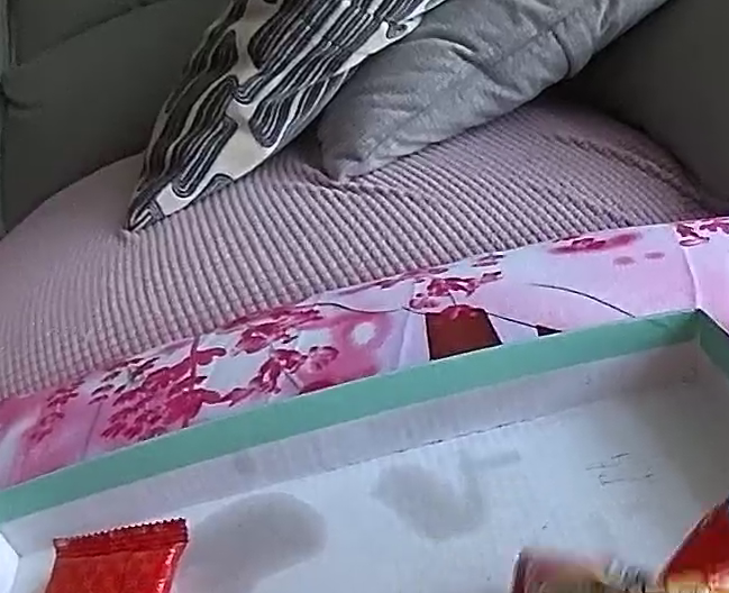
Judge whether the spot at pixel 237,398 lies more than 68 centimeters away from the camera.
No.
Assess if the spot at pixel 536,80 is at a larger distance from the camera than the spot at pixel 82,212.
No.
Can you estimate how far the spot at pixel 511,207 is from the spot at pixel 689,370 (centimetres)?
20.6 centimeters.
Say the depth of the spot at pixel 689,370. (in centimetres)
22.4 centimeters.
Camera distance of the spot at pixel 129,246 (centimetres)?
48.1 centimeters.
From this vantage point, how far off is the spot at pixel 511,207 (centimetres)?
41.2 centimeters.
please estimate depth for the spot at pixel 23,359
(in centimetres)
41.0 centimeters.
